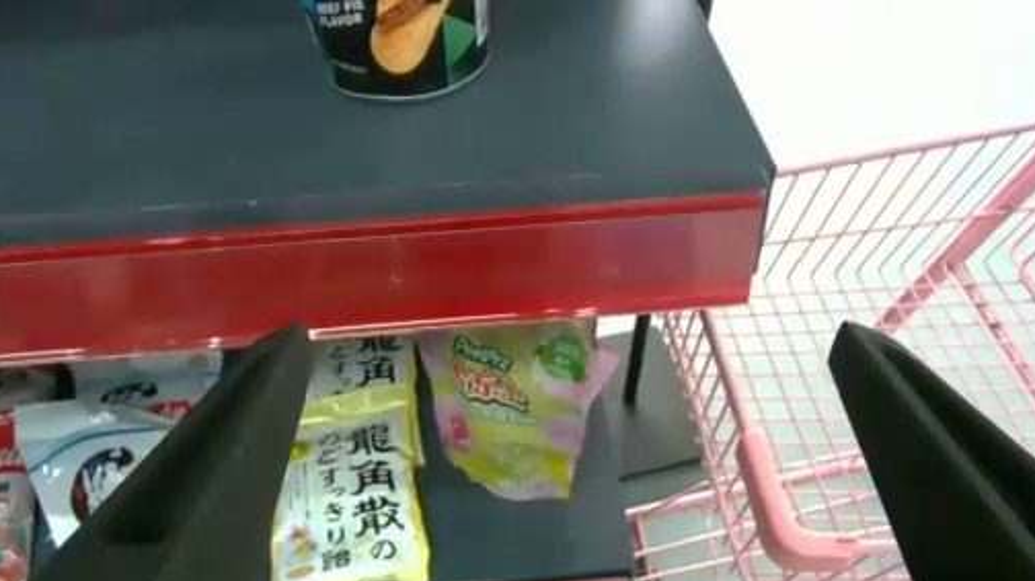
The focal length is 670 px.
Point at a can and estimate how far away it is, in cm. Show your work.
Location: (403, 48)
Endpoints: (321, 50), (487, 50)
Apparent size = 487 - 321 = 166 px
Real size ≈ 6.3 cm
Distance from the camera = focal length · real size / apparent size = 670 · 6.3 / 166 = 25.4 cm
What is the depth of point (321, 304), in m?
0.241
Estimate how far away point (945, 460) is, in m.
0.089
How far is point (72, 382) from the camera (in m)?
0.630
